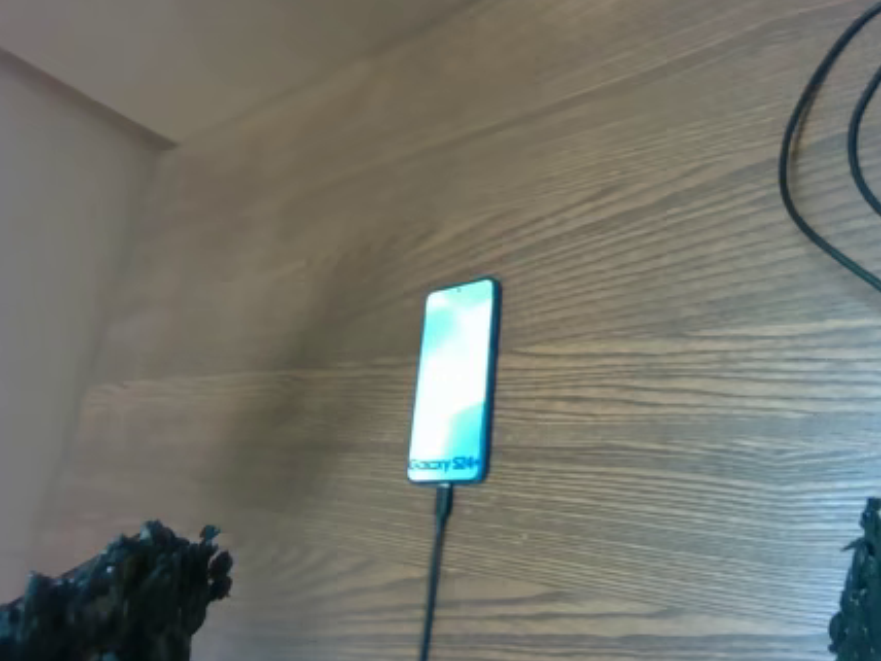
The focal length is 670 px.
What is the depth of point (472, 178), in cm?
59.5
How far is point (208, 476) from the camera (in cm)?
69.1
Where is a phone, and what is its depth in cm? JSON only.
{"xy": [460, 332], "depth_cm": 53.1}
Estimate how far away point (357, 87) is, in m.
0.767
